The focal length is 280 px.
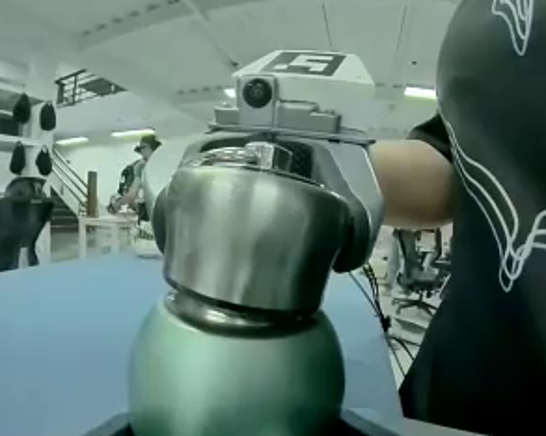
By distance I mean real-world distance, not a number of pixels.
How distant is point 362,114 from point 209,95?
4728 mm

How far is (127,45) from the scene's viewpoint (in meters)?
2.901

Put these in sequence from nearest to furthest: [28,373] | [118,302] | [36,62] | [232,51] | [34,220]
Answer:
[28,373], [118,302], [34,220], [36,62], [232,51]

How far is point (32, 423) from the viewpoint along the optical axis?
0.335 feet

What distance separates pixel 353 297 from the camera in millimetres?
495

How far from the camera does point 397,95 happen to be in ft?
12.862

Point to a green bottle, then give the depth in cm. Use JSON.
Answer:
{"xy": [239, 425], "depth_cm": 6.3}

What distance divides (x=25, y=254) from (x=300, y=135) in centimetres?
219.6

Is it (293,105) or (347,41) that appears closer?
(293,105)

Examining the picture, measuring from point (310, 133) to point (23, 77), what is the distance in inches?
158.34

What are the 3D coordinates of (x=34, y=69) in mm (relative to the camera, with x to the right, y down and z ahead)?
(-2373, -1705, 2263)

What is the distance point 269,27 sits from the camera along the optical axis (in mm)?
2752

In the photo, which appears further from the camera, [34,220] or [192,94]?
[192,94]

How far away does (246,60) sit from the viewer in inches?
136.31

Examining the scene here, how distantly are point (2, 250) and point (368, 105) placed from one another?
2.084m

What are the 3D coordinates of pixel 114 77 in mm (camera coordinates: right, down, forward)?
(-1989, -1950, 3295)

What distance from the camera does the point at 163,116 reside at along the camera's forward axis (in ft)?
15.016

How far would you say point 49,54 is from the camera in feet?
7.794

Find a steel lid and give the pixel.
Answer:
(256, 230)
